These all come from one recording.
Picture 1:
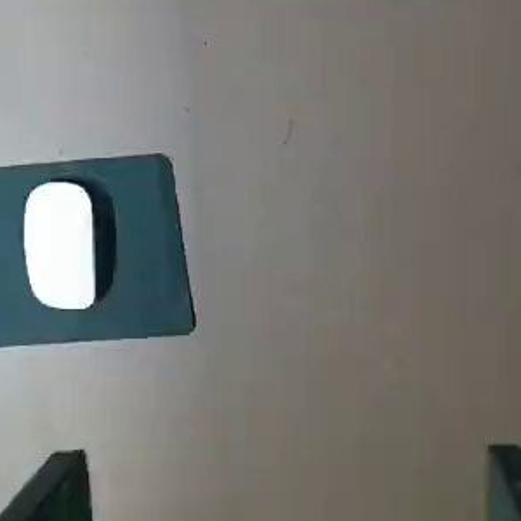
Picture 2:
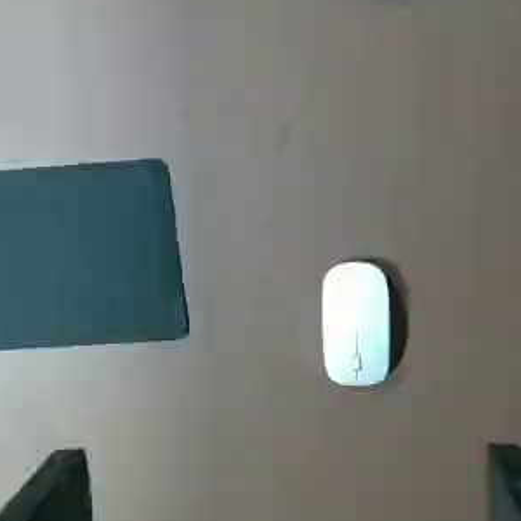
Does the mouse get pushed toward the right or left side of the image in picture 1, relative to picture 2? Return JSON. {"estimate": "left"}
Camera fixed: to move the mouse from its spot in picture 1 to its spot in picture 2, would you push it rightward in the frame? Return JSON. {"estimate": "yes"}
